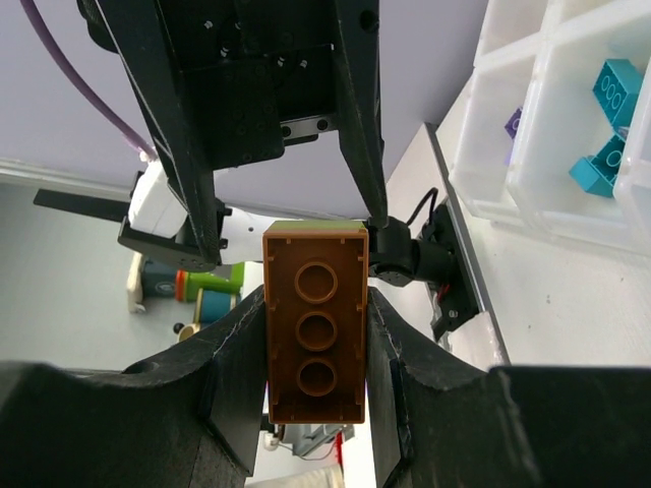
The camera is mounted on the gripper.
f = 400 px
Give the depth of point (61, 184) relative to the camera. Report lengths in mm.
788 millimeters
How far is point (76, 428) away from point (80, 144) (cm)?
86 centimeters
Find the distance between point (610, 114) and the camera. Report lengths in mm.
353 millimeters
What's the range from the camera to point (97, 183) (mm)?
807 millimeters
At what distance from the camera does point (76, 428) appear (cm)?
4 centimeters
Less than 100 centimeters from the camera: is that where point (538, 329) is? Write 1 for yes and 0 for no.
1
